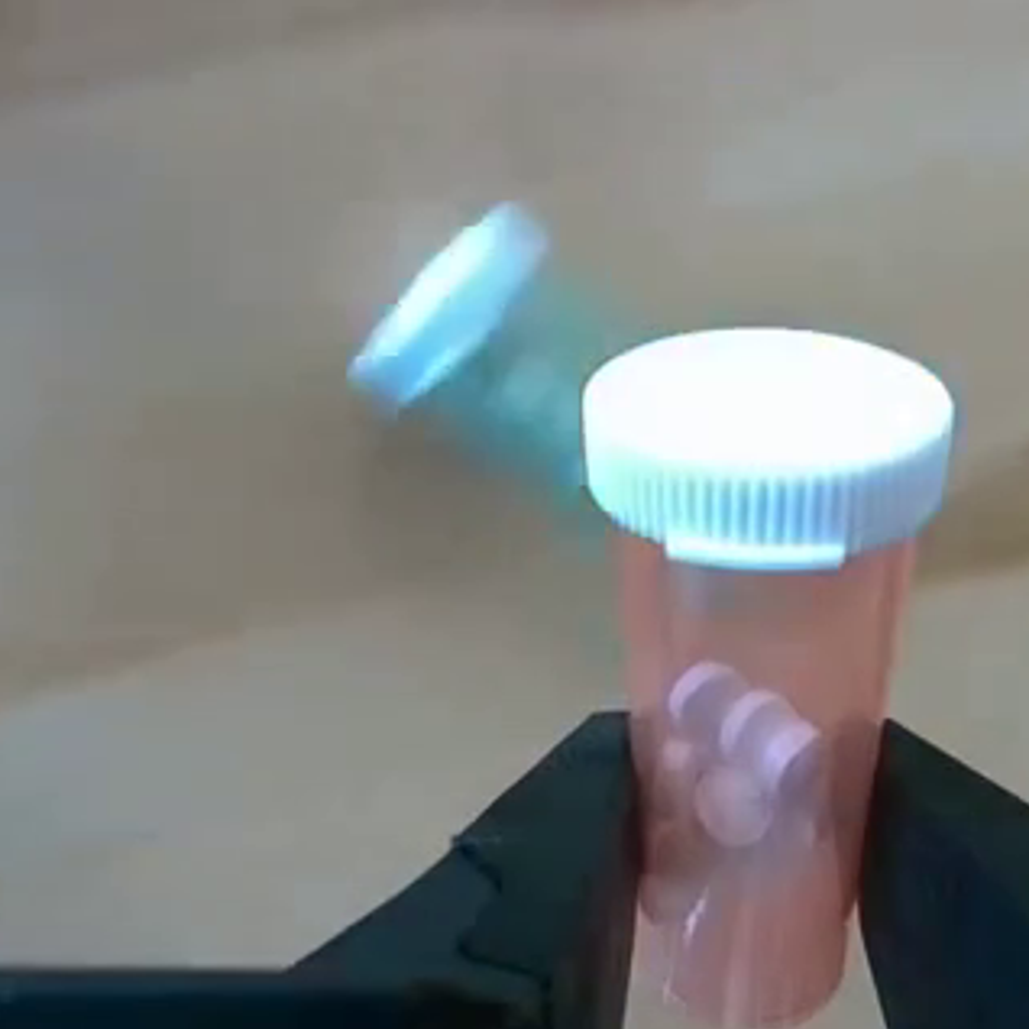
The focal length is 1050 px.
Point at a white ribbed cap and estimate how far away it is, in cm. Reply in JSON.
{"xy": [768, 431], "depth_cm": 7.5}
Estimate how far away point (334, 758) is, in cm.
17.2
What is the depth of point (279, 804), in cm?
17.2
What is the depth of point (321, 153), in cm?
14.4
